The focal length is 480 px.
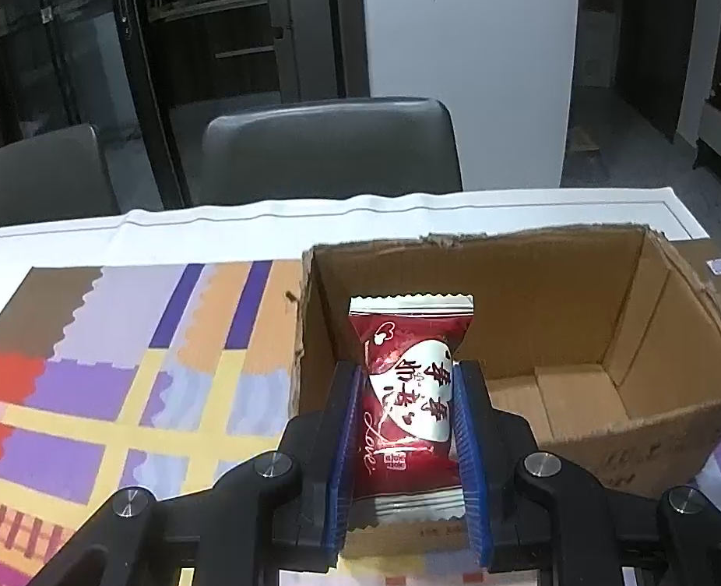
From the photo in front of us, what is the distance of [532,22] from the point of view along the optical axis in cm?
108.2

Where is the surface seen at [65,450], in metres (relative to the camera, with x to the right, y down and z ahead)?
(-0.271, 0.147, 0.360)

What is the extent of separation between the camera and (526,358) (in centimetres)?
35.9

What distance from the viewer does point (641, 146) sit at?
2.239 meters

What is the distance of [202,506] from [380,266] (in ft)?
0.756

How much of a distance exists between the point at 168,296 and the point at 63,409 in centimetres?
17.9

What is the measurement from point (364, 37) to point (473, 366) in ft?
4.109

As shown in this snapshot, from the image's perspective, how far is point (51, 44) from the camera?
1.228 metres

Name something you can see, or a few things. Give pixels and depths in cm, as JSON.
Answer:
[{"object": "open cardboard box", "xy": [638, 347], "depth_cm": 30.7}, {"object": "red snack packet", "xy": [410, 400], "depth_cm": 10.8}, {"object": "patchwork tablecloth", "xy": [47, 394], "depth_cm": 41.1}]

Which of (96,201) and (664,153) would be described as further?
(664,153)

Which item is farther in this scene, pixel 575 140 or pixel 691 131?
pixel 691 131

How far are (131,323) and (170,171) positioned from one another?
1.234 metres

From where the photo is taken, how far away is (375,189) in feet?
2.128

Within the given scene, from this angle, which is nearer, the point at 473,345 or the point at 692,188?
the point at 473,345

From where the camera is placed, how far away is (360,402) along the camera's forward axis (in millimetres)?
108

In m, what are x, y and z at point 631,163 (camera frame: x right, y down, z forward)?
(1.377, -0.647, 2.096)

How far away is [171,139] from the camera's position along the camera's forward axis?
153.2 cm

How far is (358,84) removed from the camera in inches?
49.17
